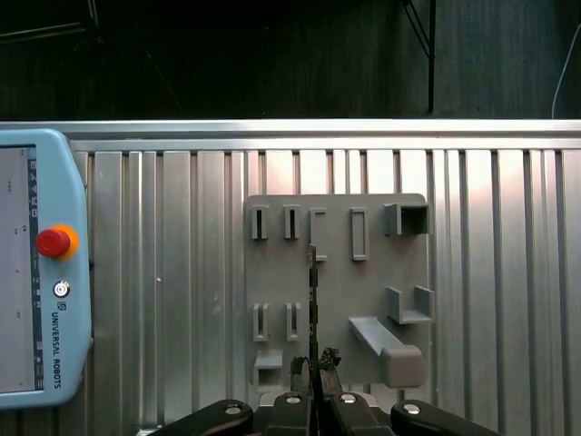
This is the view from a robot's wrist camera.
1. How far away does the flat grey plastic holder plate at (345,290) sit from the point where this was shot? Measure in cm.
41.1 centimetres.
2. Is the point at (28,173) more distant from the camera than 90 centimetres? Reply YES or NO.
NO.
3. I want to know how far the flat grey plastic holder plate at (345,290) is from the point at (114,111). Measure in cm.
115.1 centimetres.
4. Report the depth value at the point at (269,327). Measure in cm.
40.8 centimetres.
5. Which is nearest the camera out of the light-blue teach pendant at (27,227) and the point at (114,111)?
The light-blue teach pendant at (27,227).
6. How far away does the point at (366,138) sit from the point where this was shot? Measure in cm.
42.5 centimetres.
